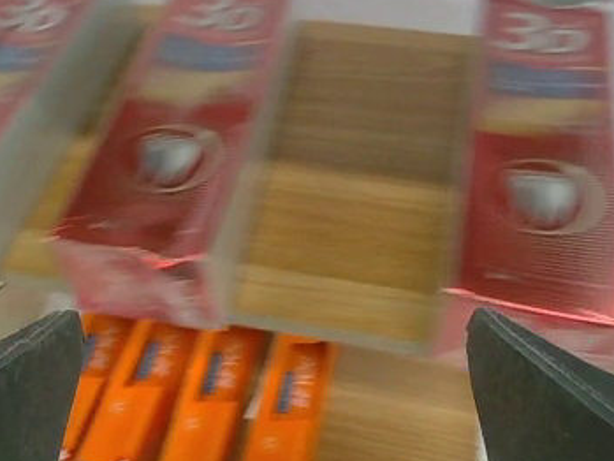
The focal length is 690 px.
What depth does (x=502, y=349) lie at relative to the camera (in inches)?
5.04

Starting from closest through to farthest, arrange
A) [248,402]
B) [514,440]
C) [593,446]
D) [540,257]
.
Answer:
[593,446] → [514,440] → [540,257] → [248,402]

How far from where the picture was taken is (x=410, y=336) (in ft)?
0.804

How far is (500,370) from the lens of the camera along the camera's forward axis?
129 millimetres

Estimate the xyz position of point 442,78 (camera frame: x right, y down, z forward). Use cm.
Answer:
(6.5, -7.3, 33.6)

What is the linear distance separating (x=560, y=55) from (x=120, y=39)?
207 mm

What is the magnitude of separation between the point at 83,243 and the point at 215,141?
62mm

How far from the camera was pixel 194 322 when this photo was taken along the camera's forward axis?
23.8 centimetres

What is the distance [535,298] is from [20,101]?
0.205 metres

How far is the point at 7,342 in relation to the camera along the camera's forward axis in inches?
4.66

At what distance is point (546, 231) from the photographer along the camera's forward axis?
0.222 meters

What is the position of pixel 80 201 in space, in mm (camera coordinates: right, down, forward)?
(-77, -10, 230)

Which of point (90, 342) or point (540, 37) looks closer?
point (540, 37)

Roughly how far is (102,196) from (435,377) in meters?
0.332

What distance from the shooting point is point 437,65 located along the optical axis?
342 mm

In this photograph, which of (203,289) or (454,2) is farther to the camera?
(454,2)

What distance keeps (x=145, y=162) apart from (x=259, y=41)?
8.2cm

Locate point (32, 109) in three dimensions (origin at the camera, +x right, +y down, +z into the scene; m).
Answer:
(-0.111, -0.049, 0.275)

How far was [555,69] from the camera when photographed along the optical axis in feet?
0.904

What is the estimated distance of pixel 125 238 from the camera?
220mm

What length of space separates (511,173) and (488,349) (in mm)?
116

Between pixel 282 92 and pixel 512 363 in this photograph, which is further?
pixel 282 92

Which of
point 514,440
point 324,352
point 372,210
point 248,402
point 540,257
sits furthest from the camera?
point 324,352
